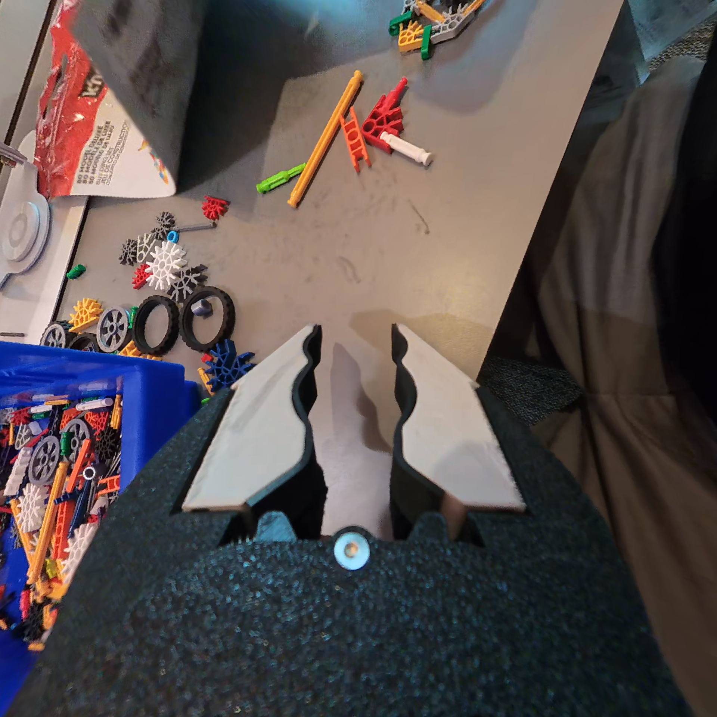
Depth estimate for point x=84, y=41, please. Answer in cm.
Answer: 13.0
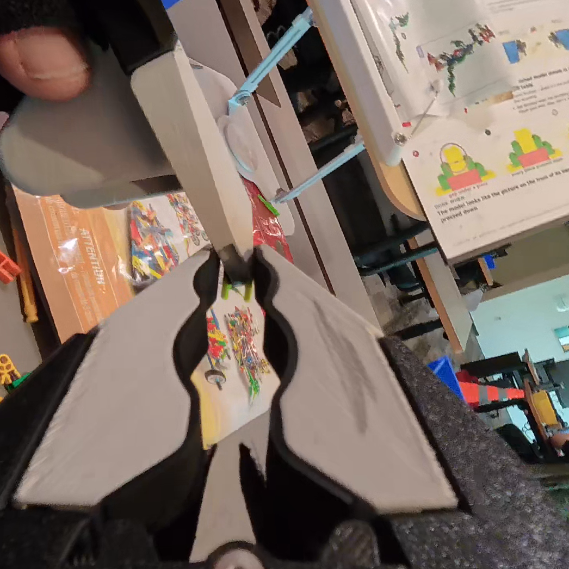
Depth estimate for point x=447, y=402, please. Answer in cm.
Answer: 8.3
